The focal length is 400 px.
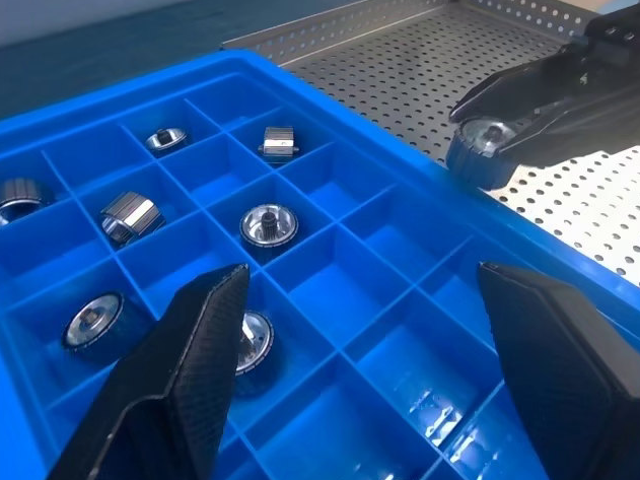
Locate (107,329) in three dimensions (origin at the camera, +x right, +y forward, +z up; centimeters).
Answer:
(-9.6, 17.8, -4.1)

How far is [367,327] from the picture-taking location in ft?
0.588

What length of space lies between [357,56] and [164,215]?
321 millimetres

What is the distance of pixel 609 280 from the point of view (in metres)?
0.178

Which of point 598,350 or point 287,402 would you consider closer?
point 598,350

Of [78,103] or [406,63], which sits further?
[406,63]

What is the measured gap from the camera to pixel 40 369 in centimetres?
17.1

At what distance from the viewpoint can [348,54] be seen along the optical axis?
1.523 ft

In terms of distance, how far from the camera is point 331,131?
0.262 m

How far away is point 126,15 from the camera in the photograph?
0.494m

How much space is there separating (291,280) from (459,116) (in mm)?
128

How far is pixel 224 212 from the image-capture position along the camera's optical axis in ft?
0.758

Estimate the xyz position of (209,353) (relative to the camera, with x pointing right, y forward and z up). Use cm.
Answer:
(-2.1, 7.4, -2.1)

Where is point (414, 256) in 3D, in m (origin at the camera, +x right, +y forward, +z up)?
(0.057, 0.240, -0.010)

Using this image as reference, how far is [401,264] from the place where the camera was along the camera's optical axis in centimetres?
23.6

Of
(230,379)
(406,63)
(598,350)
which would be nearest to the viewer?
(598,350)

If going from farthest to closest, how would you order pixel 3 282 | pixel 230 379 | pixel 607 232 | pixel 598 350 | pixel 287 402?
1. pixel 607 232
2. pixel 3 282
3. pixel 287 402
4. pixel 230 379
5. pixel 598 350

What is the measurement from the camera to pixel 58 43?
46.1cm

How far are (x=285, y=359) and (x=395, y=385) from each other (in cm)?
5.4

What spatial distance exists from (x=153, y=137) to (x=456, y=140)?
0.198 m

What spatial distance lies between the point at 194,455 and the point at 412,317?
0.153 meters

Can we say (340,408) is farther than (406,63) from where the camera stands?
No

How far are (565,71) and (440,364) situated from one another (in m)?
0.163
